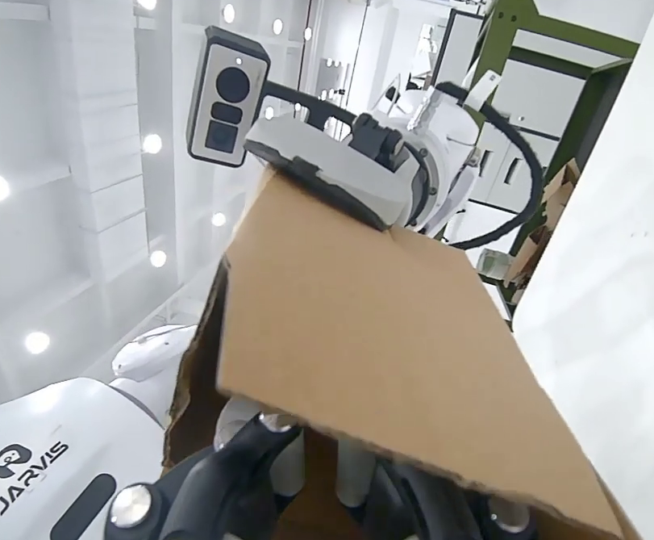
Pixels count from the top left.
What is the depth value of the surface at (342, 92)?
Answer:
686 cm
Estimate the distance between the camera and the surface at (240, 10).
Answer:
536 cm
I need to know: is the surface at (601, 316) nearer the camera than the surface at (322, 72) is?
Answer:
yes
For my depth test, please say which of the surface at (211, 13) and the surface at (636, 232) is the farther object.
Answer:
the surface at (211, 13)
Camera distance of the surface at (5, 331)?
Answer:
358 cm
What is the Euclidean distance between the surface at (342, 92) and the surface at (211, 13)?
Answer:
255 cm
What's the 3D distance the surface at (636, 232) to the surface at (601, 316)?
Answer:
9 cm
